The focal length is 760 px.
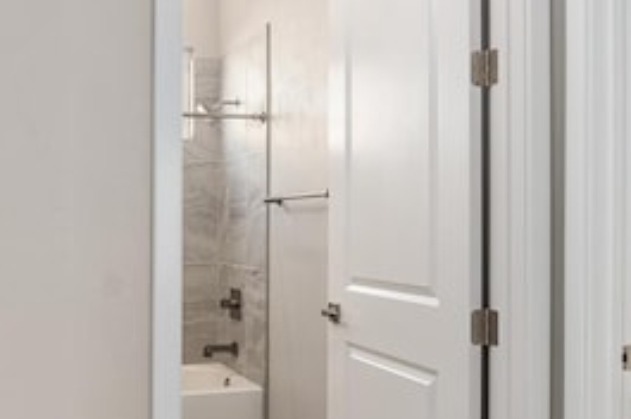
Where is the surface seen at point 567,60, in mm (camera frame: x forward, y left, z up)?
(1769, -535, 321)

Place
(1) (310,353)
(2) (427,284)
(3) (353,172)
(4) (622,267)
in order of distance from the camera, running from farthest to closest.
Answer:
(1) (310,353) → (3) (353,172) → (2) (427,284) → (4) (622,267)

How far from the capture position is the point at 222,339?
4.23 m

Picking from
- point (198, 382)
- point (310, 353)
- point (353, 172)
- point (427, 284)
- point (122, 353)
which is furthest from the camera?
point (198, 382)

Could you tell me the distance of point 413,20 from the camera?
2.18 metres

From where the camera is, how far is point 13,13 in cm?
136

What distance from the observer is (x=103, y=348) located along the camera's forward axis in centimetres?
141

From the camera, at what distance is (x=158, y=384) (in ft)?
4.69

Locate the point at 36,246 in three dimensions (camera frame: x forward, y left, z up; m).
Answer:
(1.36, 0.52, -0.07)

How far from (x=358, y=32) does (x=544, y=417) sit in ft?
4.32

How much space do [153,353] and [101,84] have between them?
53cm

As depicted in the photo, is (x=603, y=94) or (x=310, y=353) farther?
(x=310, y=353)

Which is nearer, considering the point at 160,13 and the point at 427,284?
the point at 160,13

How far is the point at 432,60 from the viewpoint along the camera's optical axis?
209 cm

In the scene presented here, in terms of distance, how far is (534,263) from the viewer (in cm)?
179

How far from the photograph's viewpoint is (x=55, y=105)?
1385mm

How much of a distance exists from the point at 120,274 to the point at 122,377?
0.20 metres

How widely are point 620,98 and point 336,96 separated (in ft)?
3.61

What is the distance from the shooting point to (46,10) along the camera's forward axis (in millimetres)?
1381

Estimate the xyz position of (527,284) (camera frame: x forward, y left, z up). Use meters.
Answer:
(1.79, -0.46, -0.17)

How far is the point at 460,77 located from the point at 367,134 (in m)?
0.51

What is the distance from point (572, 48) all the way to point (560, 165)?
255 mm
